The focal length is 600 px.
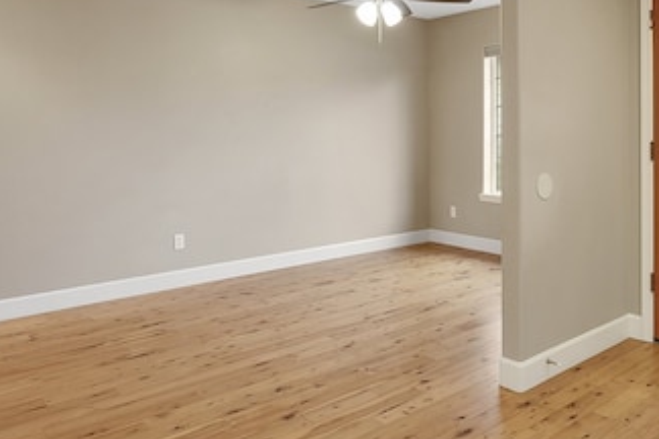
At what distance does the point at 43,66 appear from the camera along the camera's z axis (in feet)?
15.5

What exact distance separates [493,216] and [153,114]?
3372 mm

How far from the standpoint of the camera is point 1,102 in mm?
4623

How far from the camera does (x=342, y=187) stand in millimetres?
6226

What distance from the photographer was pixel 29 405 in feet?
10.9

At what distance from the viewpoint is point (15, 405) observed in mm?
3340

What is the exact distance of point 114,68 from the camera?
4956mm

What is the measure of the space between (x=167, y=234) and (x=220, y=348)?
5.61 feet

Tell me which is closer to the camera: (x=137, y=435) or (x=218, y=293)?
(x=137, y=435)

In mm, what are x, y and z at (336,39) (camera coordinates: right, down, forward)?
(88, -1835, 5958)

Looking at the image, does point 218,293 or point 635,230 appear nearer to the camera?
point 635,230

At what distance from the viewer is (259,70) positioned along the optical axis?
5570 mm

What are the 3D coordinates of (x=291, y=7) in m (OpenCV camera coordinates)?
(-0.34, -2.04, 5.65)

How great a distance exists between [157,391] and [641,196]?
285 centimetres

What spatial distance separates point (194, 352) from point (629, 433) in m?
2.47

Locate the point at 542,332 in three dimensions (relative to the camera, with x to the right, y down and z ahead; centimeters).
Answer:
(111, 58, 303)

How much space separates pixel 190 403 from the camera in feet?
10.5

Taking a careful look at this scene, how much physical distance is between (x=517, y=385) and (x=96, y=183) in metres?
3.56

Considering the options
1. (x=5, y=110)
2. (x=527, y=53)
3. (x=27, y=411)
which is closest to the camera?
(x=527, y=53)

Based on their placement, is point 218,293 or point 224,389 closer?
point 224,389

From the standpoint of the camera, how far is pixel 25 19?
4.60 meters

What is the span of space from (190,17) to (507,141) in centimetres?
336

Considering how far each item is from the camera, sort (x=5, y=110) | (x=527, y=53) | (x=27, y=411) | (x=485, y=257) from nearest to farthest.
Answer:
(x=527, y=53)
(x=27, y=411)
(x=5, y=110)
(x=485, y=257)
